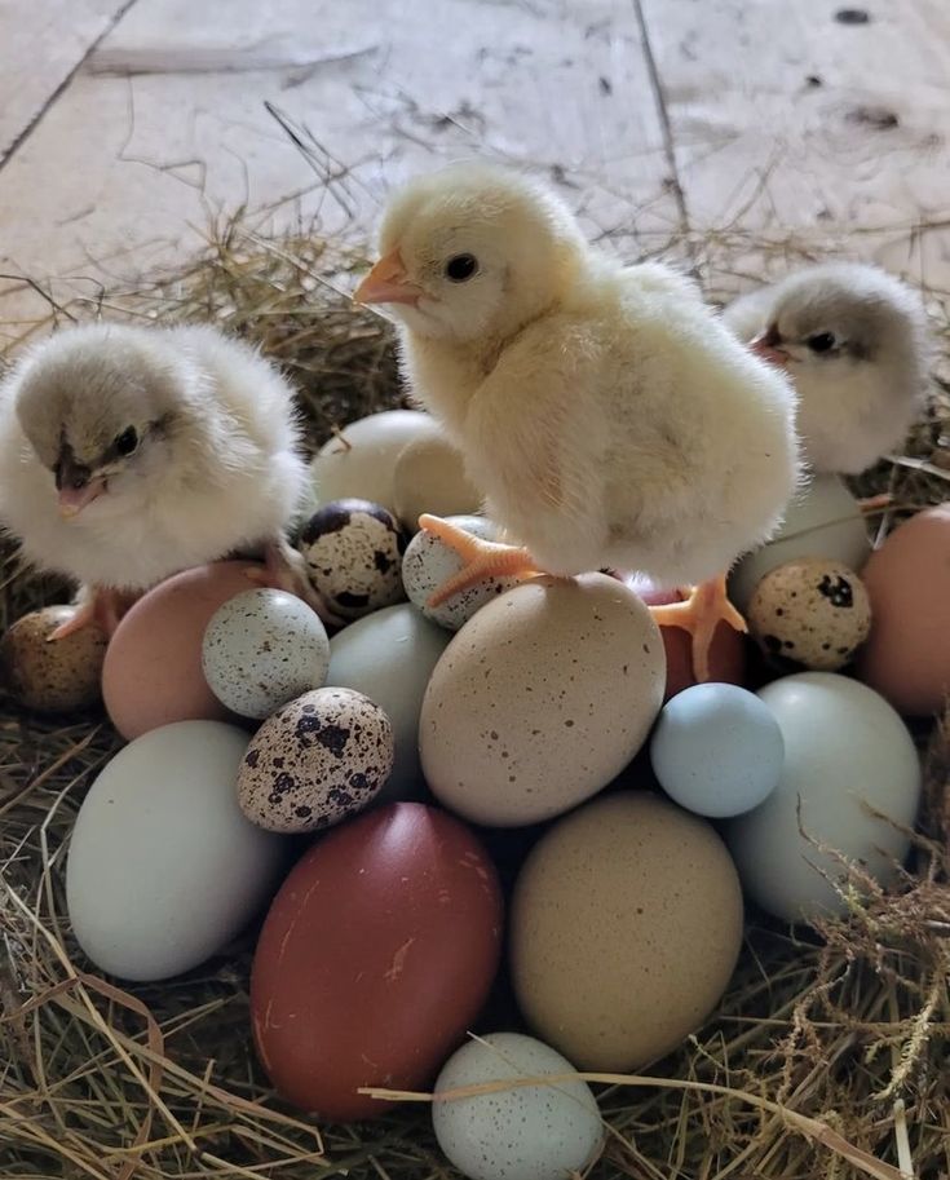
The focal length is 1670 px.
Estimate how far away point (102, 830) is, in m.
0.325
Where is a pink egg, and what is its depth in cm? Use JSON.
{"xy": [168, 652], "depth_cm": 34.9}
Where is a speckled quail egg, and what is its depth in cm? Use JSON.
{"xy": [316, 761], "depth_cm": 31.4}
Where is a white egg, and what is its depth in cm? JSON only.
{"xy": [167, 853], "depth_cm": 32.0}
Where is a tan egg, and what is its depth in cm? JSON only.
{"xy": [624, 929], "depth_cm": 31.0}
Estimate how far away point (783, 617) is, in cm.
35.1
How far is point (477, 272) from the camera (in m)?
0.319
